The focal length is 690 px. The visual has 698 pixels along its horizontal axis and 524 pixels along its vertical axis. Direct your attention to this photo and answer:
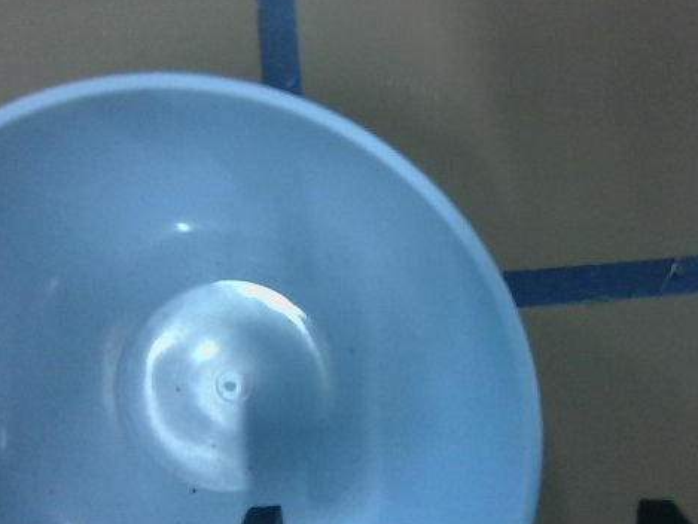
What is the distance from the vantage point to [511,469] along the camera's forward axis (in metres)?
0.133

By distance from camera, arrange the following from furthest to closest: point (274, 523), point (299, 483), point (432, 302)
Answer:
point (299, 483)
point (432, 302)
point (274, 523)

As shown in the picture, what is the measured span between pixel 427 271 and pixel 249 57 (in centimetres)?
7.5

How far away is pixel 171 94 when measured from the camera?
0.421 ft

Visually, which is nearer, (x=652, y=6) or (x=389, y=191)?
(x=389, y=191)

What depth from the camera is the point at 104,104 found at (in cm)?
12.9

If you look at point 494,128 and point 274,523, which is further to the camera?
point 494,128

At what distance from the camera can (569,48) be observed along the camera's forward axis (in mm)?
179

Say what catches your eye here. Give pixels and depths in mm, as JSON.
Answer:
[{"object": "blue bowl", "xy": [223, 369], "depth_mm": 178}]

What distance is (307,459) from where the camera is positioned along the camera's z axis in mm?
176

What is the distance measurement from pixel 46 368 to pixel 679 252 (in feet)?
0.533

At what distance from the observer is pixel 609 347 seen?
18.0 cm

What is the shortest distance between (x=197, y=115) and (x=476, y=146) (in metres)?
0.076

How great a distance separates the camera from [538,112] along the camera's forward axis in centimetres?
17.9

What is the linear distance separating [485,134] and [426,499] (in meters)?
0.093

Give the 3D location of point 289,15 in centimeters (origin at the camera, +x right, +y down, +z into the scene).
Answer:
(-1.5, -6.3, 18.0)

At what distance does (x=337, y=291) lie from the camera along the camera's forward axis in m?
0.169

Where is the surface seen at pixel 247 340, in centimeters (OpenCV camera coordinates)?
(-2.6, 2.0, 17.7)
